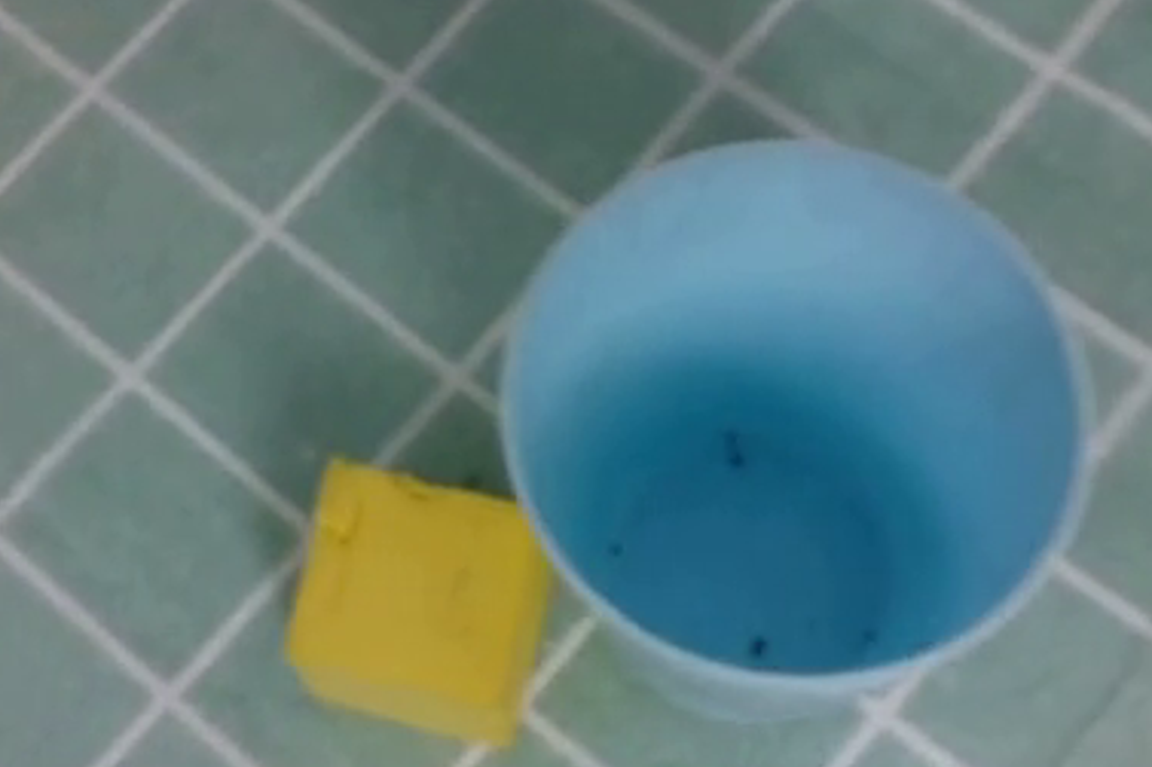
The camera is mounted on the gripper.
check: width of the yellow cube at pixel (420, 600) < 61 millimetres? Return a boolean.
True
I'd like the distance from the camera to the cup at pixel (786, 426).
Roughly 350 millimetres
